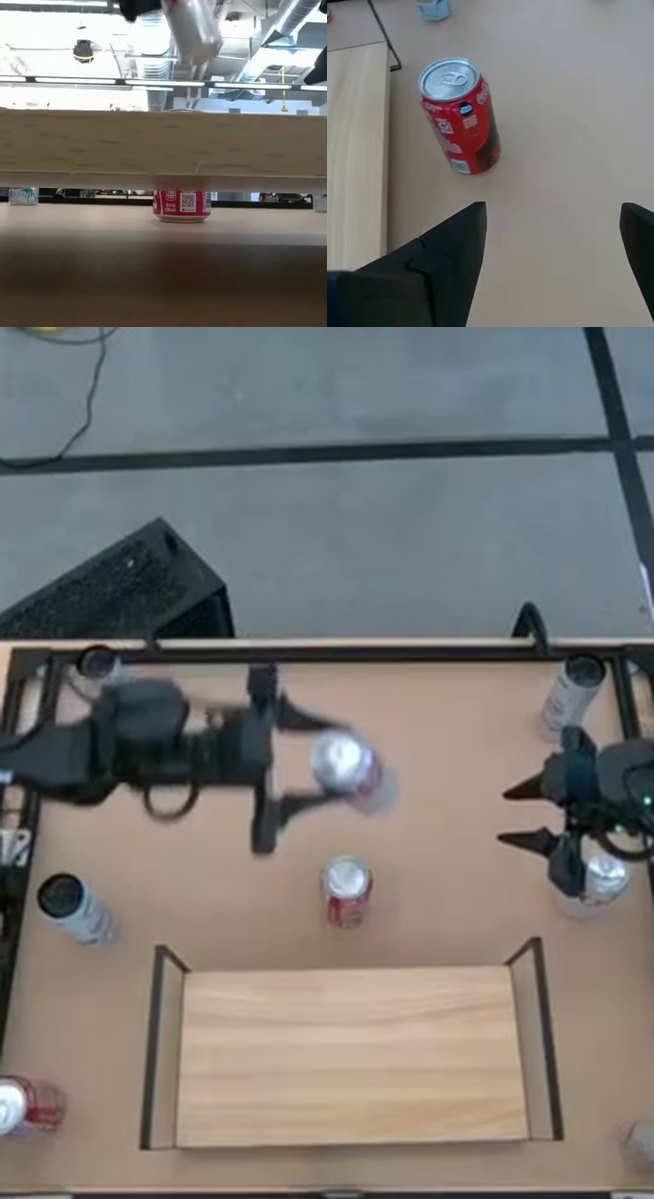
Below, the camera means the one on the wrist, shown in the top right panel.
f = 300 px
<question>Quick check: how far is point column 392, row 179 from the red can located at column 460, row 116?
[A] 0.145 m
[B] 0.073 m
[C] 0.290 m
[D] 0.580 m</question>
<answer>A</answer>
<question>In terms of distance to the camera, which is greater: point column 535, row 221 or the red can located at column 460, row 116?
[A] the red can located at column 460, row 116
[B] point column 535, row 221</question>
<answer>B</answer>
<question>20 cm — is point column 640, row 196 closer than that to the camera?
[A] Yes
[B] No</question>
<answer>B</answer>
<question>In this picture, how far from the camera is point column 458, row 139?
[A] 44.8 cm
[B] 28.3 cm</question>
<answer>B</answer>
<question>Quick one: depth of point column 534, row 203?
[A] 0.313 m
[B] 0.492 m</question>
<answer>A</answer>
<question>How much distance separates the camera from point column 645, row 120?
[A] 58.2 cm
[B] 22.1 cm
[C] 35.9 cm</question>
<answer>C</answer>
